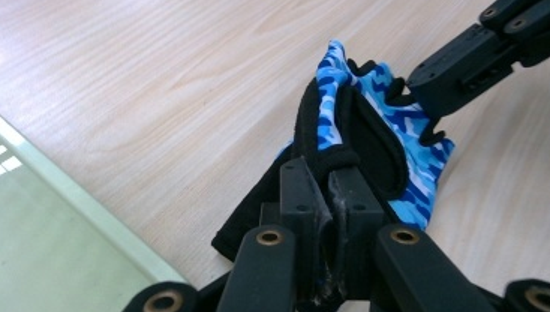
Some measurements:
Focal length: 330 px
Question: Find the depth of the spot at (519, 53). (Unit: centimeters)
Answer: It's roughly 12.9 cm from the lens.

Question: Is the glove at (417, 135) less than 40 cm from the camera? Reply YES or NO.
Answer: YES

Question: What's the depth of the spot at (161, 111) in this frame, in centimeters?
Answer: It's 22.8 cm away.

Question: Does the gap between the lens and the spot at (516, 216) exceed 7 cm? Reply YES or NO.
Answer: YES

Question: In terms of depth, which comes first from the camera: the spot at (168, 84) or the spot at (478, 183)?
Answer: The nearer one is the spot at (478, 183).

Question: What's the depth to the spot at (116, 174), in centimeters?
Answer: Maybe 20.1 cm.

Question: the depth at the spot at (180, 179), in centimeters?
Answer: Maybe 19.8 cm.

